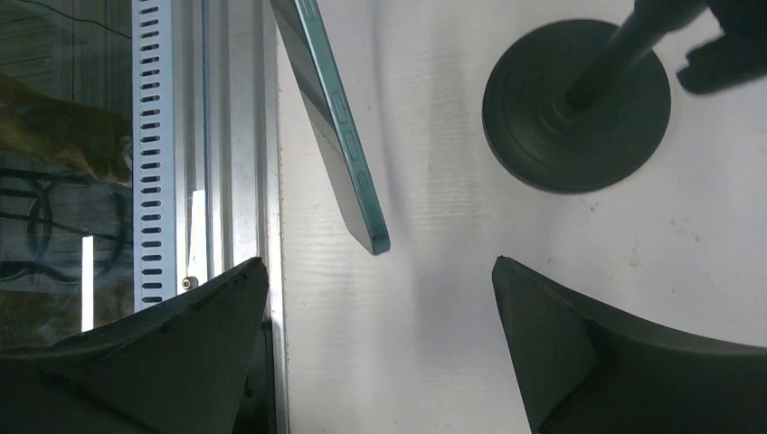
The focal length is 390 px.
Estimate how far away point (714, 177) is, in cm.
24.0
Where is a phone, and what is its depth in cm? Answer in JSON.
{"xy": [305, 27], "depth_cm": 13.5}
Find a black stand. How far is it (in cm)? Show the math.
Position in the image: (576, 104)
Edges: (503, 56), (670, 110)
Span in pixels = sqrt((670 - 503)^2 + (110 - 56)^2) = 176 px
True span ≈ 10.6 cm
Distance from the camera = focal length * true span / span in pixels = 390 * 10.6 / 176 = 23.5 cm
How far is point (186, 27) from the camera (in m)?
0.31
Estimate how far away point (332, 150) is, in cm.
16.7
